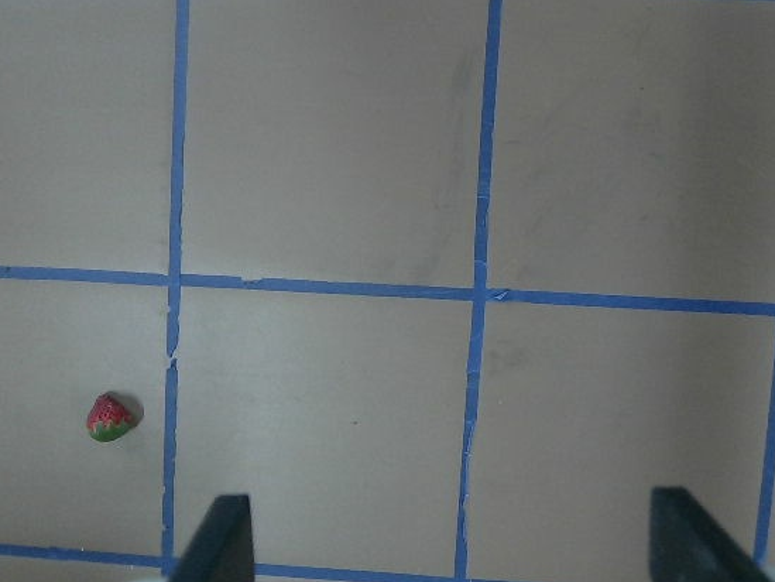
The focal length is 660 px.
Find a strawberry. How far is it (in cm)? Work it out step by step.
Position in the image: (110, 420)
Edge pixels: (94, 407), (121, 435)
Size in the image = √((121 - 94)² + (435 - 407)²) = 39 px
True size ≈ 3.1 cm
Distance from the camera = focal length × true size / size in the image = 660 × 3.1 / 39 = 52.5 cm
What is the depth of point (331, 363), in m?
0.528
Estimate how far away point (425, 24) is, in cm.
50.5
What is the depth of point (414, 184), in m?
0.515
